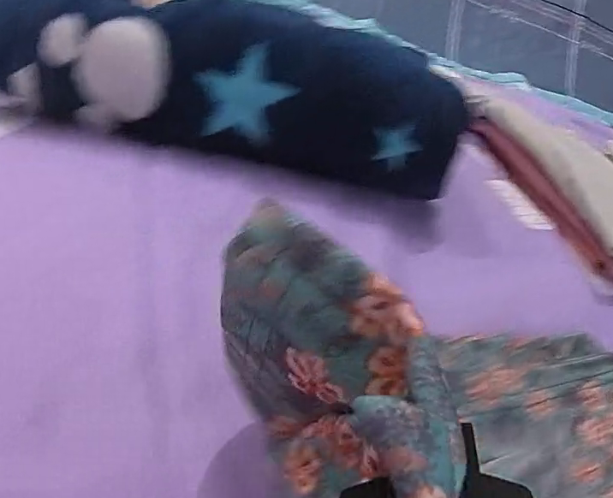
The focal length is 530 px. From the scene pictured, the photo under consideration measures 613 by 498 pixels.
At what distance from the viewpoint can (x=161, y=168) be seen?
11.58 inches

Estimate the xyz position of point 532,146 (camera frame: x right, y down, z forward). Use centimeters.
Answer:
(19.6, -9.5, 43.3)

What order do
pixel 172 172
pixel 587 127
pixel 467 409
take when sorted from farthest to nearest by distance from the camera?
pixel 587 127
pixel 172 172
pixel 467 409

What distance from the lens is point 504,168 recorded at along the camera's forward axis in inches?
18.45

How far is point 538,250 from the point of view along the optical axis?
359 millimetres

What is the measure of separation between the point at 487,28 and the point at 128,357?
38.44 inches

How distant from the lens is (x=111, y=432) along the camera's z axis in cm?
17.5

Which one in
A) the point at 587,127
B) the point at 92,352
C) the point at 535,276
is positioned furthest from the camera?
the point at 587,127

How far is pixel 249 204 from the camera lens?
29.2cm

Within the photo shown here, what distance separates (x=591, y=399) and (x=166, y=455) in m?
0.231

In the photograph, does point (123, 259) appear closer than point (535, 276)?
Yes

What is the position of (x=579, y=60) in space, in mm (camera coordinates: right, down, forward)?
(577, -441, 1011)

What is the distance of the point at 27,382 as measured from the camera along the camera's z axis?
17.8 cm

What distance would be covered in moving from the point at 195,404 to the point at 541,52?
3.482ft

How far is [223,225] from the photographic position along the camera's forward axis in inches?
10.77

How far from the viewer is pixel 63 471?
158 millimetres

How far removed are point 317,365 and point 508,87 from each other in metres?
0.855

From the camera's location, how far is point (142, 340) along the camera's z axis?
209 mm

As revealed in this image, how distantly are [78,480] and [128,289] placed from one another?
0.294 feet

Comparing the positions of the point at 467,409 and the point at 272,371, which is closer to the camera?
the point at 272,371

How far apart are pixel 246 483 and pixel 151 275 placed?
0.104m

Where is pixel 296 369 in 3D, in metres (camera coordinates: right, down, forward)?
(-0.003, 0.031, 0.134)

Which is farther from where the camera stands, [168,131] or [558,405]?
[168,131]
